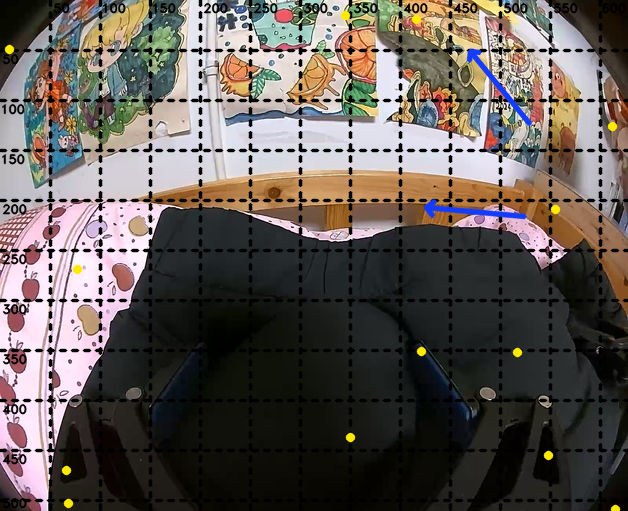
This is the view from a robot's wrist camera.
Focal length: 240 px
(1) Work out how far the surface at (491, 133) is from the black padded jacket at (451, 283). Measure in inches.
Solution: 20
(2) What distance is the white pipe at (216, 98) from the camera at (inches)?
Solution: 12
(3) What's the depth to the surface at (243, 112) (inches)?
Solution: 13
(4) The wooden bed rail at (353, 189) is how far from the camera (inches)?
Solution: 14
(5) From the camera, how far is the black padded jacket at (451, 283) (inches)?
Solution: 5
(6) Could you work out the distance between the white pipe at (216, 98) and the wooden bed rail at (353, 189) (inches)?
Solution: 11
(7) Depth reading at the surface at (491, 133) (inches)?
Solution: 14
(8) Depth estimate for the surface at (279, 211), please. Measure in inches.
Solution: 15
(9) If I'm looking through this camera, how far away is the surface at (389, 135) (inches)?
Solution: 15
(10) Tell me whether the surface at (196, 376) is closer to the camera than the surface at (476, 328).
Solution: Yes
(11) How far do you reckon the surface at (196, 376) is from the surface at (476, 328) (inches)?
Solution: 6
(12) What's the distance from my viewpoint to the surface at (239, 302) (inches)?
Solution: 5
